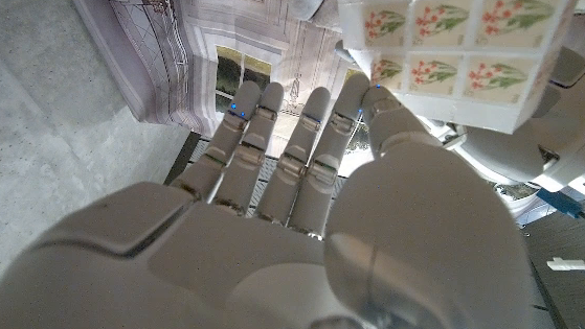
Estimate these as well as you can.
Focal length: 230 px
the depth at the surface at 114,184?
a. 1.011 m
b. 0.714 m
a.
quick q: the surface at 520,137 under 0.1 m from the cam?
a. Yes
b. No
b.
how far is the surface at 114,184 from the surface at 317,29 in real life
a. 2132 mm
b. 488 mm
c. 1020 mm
c.
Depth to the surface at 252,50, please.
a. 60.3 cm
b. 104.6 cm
a.
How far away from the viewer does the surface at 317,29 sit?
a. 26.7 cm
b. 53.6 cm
b.
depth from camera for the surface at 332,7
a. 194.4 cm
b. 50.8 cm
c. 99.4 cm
b.
